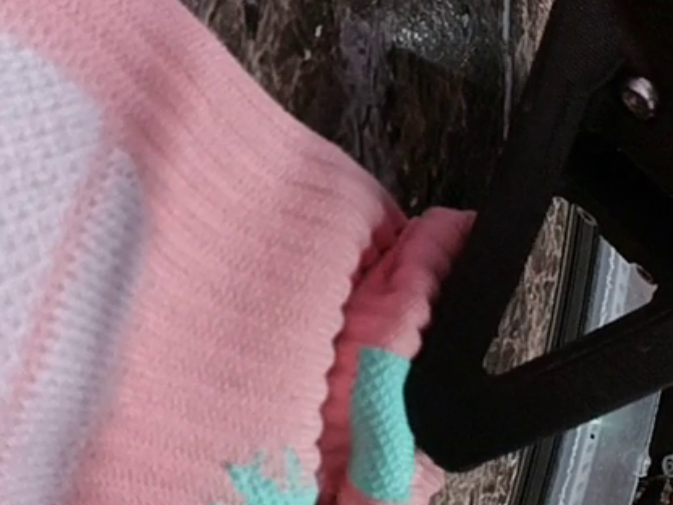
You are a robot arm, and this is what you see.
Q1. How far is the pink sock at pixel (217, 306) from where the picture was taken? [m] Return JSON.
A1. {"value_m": 0.064}

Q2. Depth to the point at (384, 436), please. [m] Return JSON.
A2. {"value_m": 0.077}

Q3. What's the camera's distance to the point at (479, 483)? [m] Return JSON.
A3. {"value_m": 0.154}

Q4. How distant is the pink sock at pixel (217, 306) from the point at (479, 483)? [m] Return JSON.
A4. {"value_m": 0.124}

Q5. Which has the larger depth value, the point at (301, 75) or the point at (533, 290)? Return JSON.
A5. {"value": "point at (533, 290)"}

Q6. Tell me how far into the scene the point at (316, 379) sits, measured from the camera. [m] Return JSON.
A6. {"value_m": 0.072}

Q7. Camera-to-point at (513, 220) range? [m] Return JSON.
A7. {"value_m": 0.084}

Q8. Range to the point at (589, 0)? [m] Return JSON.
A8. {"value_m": 0.078}

